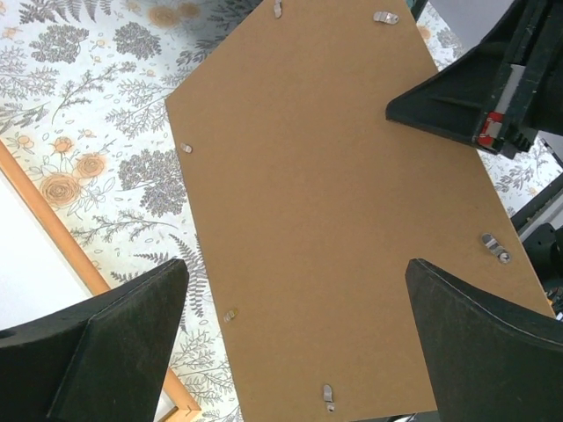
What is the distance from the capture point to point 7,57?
1.521ft

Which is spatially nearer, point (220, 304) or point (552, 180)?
point (220, 304)

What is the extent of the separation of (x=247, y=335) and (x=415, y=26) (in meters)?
0.319

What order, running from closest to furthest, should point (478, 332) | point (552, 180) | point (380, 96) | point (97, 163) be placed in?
1. point (478, 332)
2. point (380, 96)
3. point (97, 163)
4. point (552, 180)

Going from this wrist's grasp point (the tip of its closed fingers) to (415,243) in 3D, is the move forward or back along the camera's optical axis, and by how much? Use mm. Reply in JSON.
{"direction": "forward", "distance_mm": 133}

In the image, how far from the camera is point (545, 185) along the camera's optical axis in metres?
0.635

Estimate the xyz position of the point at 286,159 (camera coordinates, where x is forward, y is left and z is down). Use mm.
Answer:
(362, -5, -49)

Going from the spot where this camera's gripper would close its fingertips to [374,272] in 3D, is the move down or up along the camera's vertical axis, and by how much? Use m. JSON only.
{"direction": "down", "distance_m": 0.029}

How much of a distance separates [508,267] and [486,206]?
43 mm

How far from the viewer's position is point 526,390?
2.66 inches

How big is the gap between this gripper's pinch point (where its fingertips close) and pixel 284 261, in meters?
0.211

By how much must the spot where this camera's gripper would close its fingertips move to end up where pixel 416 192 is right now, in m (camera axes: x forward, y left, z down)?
(0.133, -0.096, -0.034)

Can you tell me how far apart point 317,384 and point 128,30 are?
0.501 metres

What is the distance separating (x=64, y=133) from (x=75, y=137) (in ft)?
0.041

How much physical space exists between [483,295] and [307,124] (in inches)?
10.63

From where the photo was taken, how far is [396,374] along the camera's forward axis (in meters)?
0.288

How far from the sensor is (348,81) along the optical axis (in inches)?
12.60

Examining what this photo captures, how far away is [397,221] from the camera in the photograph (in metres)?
0.291

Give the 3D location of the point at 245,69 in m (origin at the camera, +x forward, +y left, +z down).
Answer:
(0.398, 0.037, -0.147)

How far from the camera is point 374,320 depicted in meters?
0.302

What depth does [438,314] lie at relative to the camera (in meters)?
0.112

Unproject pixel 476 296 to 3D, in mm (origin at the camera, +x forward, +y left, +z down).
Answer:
(98, -52, 23)

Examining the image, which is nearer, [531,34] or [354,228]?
[531,34]

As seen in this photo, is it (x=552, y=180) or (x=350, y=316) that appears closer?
(x=350, y=316)

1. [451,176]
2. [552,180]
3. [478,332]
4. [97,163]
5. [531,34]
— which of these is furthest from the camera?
[552,180]

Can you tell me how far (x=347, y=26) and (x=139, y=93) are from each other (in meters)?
0.291

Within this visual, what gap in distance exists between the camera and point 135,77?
19.61 inches
